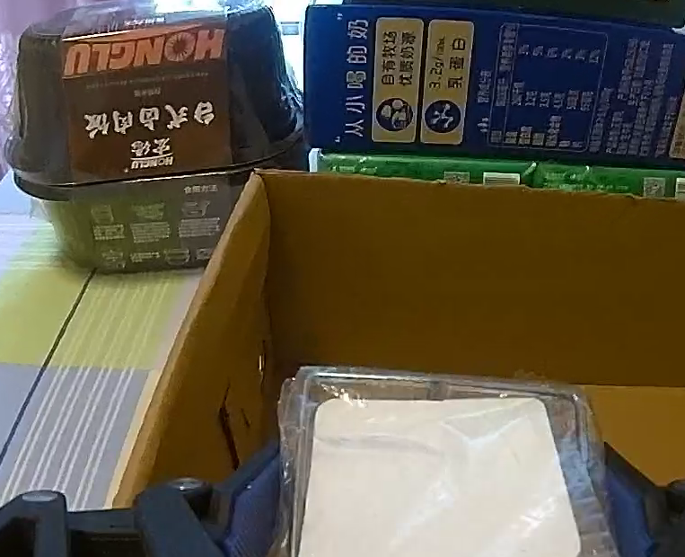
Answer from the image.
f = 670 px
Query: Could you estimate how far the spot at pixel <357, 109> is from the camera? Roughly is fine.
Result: The depth is 38 cm.
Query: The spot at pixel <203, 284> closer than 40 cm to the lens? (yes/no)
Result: yes
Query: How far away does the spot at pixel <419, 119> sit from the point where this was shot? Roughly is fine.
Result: Close to 38 cm.
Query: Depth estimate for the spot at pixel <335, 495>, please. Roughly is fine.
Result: Approximately 13 cm.
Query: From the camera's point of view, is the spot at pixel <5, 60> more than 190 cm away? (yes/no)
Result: no
